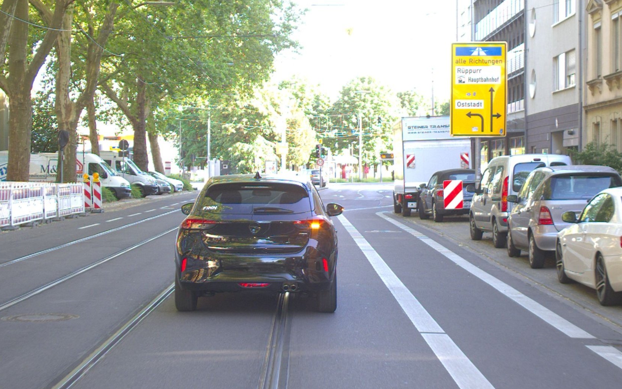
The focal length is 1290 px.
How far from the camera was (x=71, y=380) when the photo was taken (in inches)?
366

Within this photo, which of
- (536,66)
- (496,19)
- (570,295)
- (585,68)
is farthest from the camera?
(496,19)

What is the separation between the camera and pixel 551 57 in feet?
185

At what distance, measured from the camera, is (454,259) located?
22.0m

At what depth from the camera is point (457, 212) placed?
36.5 meters

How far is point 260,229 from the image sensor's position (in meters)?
12.7

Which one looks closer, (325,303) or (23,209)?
(325,303)

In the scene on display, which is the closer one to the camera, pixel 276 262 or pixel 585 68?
pixel 276 262

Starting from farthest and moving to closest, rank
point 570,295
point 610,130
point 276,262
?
point 610,130 > point 570,295 > point 276,262

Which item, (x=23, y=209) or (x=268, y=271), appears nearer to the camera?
(x=268, y=271)

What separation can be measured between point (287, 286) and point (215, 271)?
0.73 meters

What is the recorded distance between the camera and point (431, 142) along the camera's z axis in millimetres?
40523

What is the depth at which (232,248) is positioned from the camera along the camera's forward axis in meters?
12.7

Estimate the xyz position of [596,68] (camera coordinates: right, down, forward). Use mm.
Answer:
(10532, -4623, 47522)

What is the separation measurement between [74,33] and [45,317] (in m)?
49.3

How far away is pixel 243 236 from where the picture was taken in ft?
42.0

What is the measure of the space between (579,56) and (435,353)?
41.7 metres

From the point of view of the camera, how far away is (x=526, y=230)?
21993mm

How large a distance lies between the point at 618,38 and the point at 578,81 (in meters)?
6.80

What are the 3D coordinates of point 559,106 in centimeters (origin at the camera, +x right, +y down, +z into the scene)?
(1051, -368, 5463)

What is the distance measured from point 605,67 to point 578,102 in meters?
4.44

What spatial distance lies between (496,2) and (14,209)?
168ft

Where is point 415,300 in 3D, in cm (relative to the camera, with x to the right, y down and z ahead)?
(122, 123, 1505)
